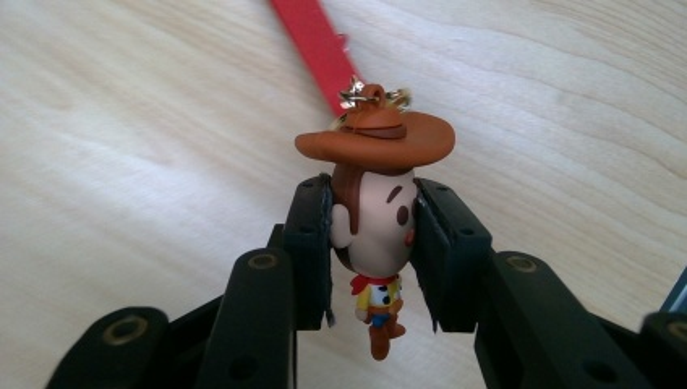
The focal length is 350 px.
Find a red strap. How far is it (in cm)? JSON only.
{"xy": [311, 44], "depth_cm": 14.5}
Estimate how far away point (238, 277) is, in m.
0.066
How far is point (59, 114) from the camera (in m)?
0.151
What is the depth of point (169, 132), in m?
0.152
